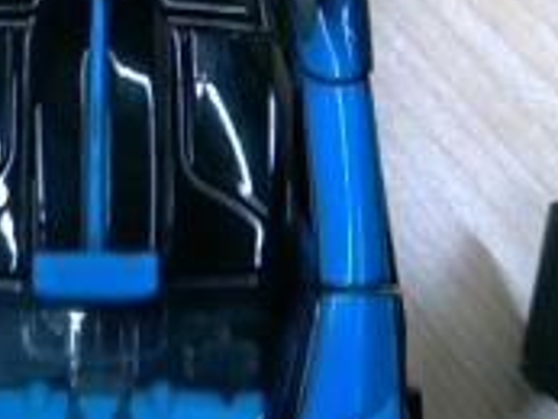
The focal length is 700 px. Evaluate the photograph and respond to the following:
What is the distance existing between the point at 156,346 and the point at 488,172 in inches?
2.53

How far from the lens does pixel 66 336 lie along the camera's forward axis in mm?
65

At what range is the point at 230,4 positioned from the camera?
7.2cm

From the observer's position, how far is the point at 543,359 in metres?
0.098

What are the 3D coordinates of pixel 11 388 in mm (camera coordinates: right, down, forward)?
(-25, 17, 64)

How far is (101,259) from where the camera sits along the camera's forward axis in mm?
66

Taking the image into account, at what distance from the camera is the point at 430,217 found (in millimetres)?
109

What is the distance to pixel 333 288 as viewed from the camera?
0.235ft

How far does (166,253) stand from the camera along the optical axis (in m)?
0.068

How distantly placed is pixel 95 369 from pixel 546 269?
2.11 inches

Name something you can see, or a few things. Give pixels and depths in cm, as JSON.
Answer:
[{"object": "car", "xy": [98, 194], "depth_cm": 6.6}]

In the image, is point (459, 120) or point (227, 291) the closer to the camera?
point (227, 291)

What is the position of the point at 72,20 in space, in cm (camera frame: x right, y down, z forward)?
(-2.0, -1.9, 6.7)

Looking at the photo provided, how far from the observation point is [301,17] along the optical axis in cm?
7.4

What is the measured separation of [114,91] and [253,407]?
3.3cm

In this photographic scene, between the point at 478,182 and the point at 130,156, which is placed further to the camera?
the point at 478,182

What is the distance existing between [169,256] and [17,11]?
0.096ft
